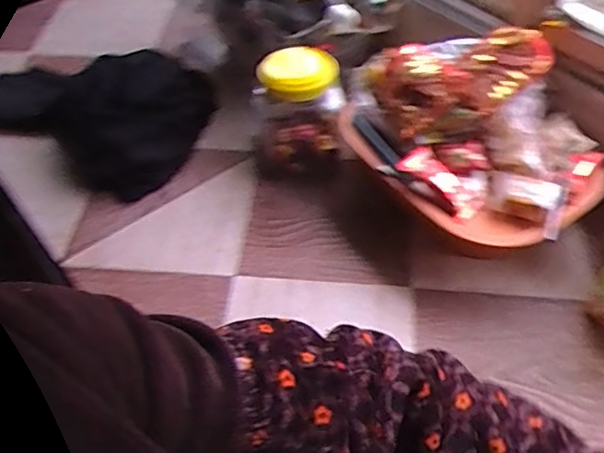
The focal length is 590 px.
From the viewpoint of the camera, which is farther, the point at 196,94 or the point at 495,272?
the point at 196,94

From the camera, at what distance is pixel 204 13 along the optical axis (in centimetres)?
101.9

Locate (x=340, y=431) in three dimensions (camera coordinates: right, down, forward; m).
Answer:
(0.019, 0.100, 0.290)

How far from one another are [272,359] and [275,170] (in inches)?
21.46

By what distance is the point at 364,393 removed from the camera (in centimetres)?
31.7

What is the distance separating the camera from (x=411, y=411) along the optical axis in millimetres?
312

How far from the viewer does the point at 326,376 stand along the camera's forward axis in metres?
0.30

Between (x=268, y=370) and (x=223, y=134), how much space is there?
61.6 centimetres

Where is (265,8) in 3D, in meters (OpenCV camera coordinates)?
(-0.049, -0.291, 0.795)

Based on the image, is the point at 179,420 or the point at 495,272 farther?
the point at 495,272

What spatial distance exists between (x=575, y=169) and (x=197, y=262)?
45.7 centimetres

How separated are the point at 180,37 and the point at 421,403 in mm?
959

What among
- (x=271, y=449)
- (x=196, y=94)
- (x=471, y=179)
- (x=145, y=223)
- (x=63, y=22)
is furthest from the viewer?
(x=63, y=22)

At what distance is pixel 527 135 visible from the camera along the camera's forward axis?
2.295ft

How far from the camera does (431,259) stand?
2.337ft

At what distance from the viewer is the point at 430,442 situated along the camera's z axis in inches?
12.01

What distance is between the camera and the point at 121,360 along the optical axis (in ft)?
0.78

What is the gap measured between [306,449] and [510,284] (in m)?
0.49

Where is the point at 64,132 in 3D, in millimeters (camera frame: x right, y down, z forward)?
(-335, -134, 843)

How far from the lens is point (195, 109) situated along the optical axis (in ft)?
2.72

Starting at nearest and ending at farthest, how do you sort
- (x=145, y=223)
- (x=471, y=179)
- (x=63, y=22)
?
(x=471, y=179), (x=145, y=223), (x=63, y=22)

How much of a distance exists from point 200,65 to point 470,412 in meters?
0.83

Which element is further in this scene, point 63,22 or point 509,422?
point 63,22
